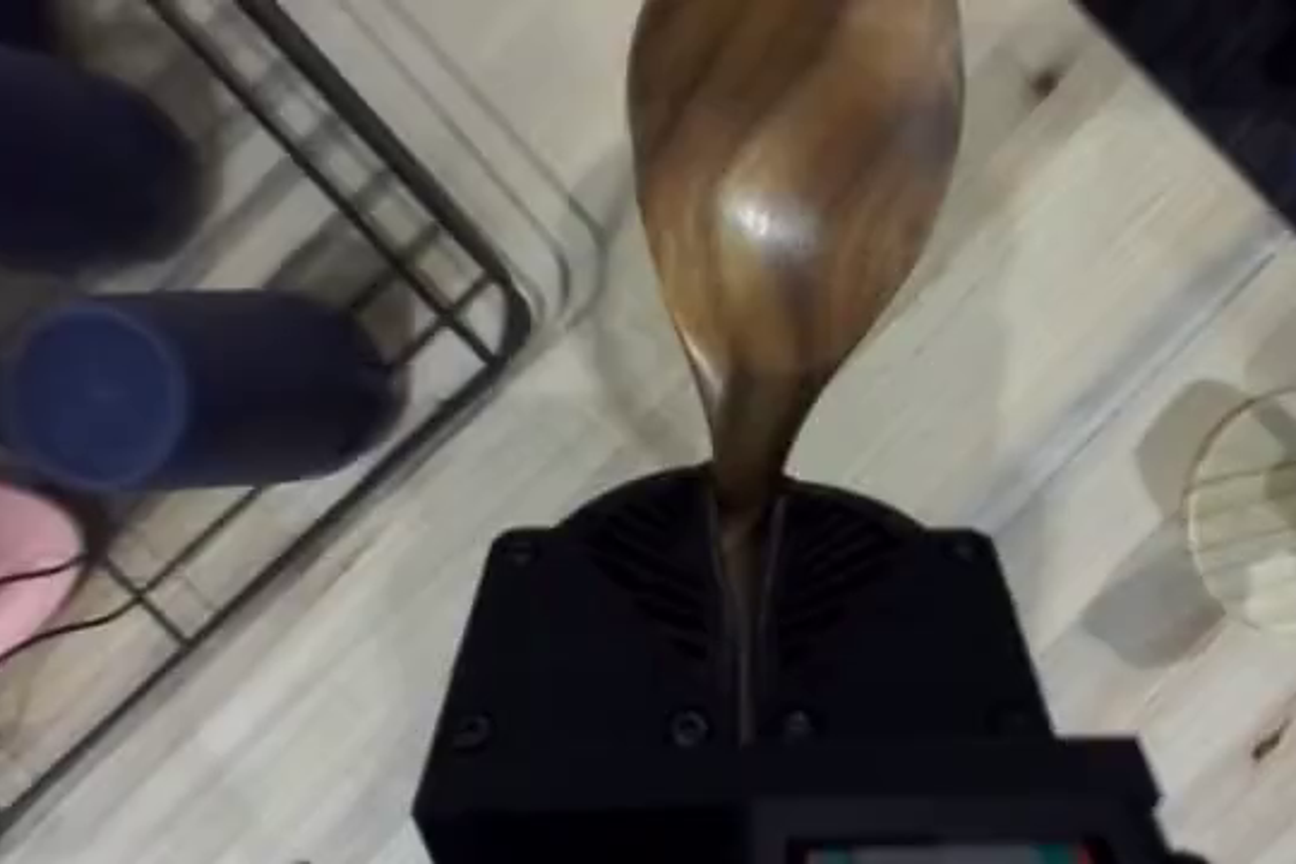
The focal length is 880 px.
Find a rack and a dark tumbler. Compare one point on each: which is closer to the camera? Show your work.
Rack: pixel (447, 222), depth: about 25.6 cm
Dark tumbler: pixel (183, 385), depth: about 23.1 cm
Depths: 23.1 < 25.6
Closer to the camera: dark tumbler
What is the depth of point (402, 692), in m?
0.365
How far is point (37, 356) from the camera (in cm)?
23.1
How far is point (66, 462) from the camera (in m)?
0.234
